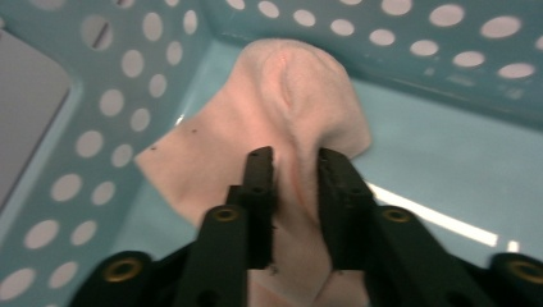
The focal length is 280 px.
The distance from the camera to the blue basket at pixel 409,39 is 9.6 cm.
The z-distance from the camera to the pink sock at pixel 282,120 is 9.1 cm.
The straight-line distance between point 365,157 and the pink sock at pixel 282,120 is 4.2 cm.
The estimated depth of point 123,39 from the camera is 8.7 cm.
The distance from the camera to point 245,137 is 9.8 cm.
